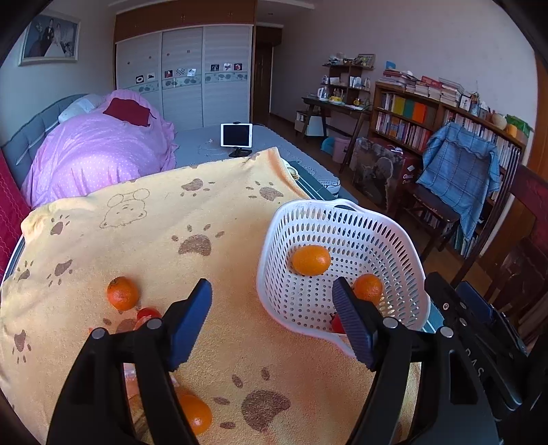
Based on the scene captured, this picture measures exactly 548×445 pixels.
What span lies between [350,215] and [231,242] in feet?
0.526

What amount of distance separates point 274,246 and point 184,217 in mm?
174

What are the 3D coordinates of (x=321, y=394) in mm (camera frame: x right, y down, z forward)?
(46, 157, 146)

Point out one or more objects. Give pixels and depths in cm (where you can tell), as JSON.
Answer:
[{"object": "white basket", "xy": [408, 246], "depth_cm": 20.8}, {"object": "yellow paw-print blanket", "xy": [144, 236], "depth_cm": 27.5}, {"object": "red tomato", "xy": [336, 322]}, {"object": "small orange", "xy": [122, 293], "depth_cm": 17.9}]

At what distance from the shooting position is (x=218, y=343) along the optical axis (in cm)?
18.3

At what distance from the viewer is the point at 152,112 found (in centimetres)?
158.8

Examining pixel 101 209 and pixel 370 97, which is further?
pixel 370 97

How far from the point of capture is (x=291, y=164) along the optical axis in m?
0.519

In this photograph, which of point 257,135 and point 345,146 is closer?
point 257,135

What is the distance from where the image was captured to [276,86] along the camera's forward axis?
170.76 inches

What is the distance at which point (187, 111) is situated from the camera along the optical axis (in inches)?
117.85

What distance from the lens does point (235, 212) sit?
327mm

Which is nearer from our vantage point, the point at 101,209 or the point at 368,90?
the point at 101,209

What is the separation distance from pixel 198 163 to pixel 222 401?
145.1cm

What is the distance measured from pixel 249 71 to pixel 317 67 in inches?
45.59

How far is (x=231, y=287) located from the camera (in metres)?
0.233

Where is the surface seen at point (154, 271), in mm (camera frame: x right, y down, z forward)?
(-149, 58, 233)

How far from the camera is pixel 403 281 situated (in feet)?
0.643
